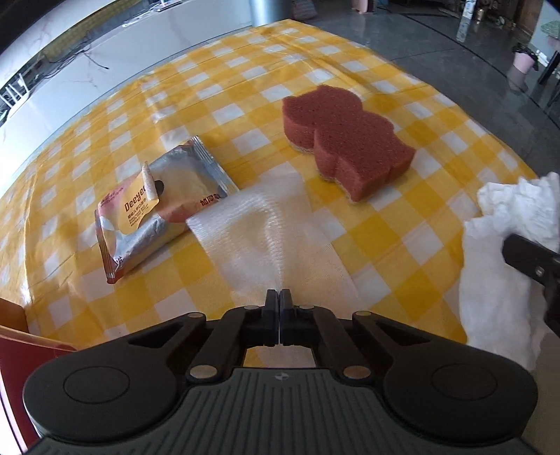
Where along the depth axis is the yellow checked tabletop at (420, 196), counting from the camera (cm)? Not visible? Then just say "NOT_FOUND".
Roughly 19.1 centimeters from the viewpoint.

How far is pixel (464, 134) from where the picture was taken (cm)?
Approximately 21.8 centimeters.

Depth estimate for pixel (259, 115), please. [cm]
Roughly 24.2 centimeters.

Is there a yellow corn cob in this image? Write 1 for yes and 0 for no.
0

